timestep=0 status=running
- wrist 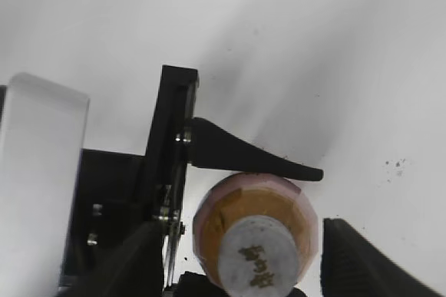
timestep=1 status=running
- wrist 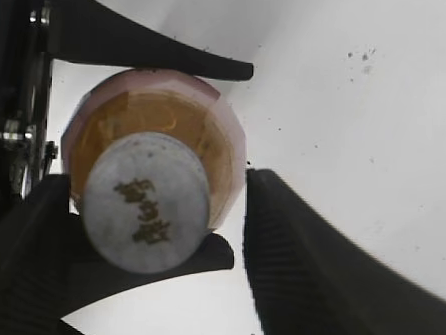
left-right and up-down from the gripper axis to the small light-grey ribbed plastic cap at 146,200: 0.003 m left / 0.011 m up
